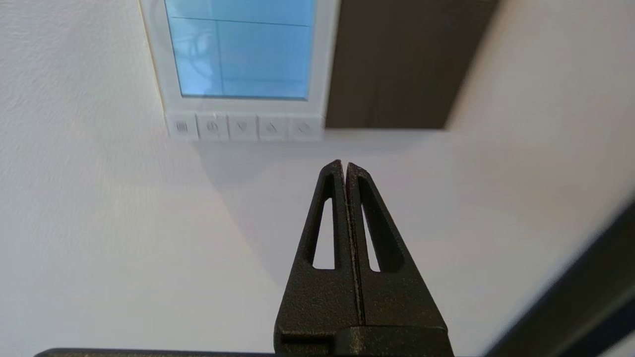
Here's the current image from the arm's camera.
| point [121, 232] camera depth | 22.9 cm |
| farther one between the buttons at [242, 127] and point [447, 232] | point [447, 232] |
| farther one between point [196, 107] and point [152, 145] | point [152, 145] |
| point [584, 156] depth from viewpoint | 23.6 cm |
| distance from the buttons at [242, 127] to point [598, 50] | 20.1 cm |
